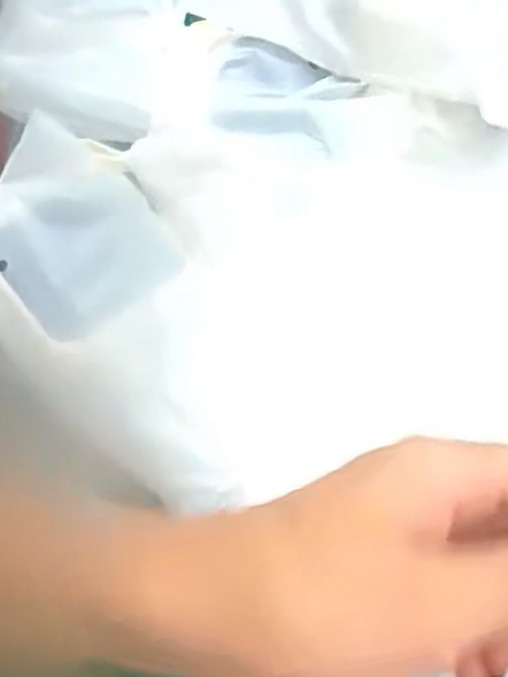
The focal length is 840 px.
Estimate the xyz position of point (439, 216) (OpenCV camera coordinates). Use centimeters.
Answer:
(9.5, -6.5, 44.1)

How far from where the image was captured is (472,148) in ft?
1.461

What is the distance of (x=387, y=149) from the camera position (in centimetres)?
42.0

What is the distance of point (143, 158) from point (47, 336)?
0.325 feet

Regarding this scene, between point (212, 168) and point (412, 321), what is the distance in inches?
4.92

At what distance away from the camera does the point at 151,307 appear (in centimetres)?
38.1

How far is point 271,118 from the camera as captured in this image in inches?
15.33

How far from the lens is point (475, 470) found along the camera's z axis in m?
0.279

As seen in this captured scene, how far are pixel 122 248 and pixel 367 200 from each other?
0.121 meters

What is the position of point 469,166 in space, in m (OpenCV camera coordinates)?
(0.113, -0.092, 0.446)

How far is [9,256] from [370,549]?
212 mm

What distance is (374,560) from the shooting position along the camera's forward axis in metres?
0.259

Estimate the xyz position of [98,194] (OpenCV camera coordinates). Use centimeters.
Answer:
(-7.6, -7.1, 40.2)

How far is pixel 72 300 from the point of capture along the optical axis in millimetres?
377

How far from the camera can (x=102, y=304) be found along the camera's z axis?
37.8 centimetres

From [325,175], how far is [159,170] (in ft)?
0.267

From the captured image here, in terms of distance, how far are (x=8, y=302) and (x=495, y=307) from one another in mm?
248

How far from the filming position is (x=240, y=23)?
0.419 metres
